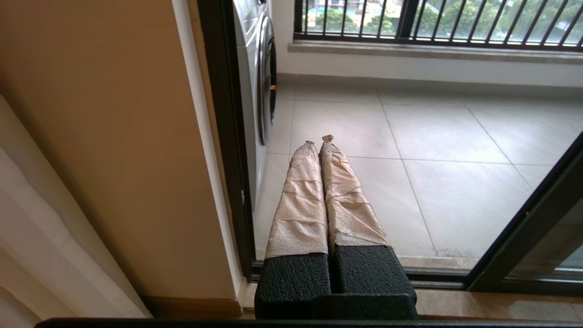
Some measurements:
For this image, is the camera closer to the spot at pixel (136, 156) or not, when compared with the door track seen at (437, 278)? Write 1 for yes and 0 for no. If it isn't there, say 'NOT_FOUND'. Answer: 1
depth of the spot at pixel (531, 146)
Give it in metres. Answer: 1.69 m
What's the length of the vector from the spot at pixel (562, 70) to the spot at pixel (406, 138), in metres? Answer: 1.32 m
